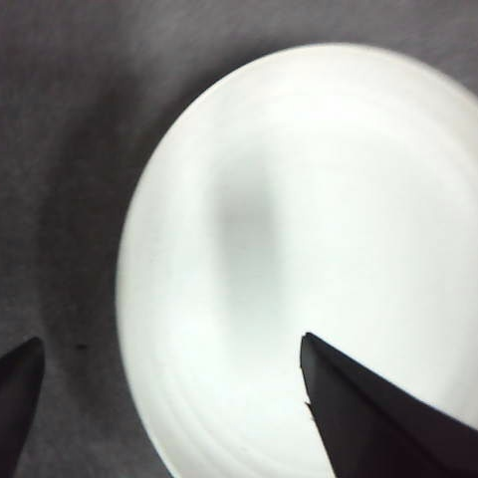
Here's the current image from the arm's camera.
Prompt: Quick one: gripper-relative move to the white plate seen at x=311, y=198, all three components in centimetres? A rough figure will do. Just the number. Positive means right and up and forward.
Response: [+6, +2, +9]

